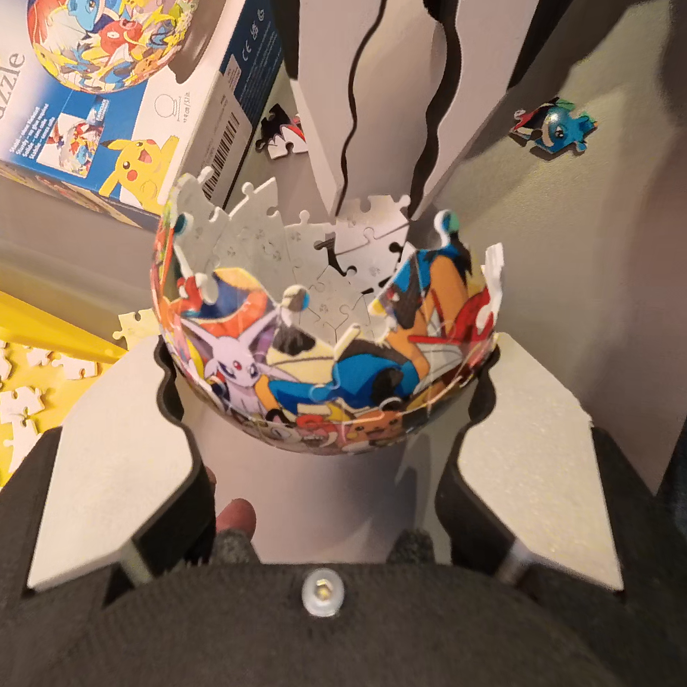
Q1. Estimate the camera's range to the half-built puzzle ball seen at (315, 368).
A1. about 7.7 cm

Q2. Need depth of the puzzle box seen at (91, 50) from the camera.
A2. about 19.4 cm

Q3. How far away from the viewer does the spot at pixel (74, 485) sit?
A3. about 6.4 cm

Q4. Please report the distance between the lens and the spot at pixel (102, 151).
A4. about 18.8 cm

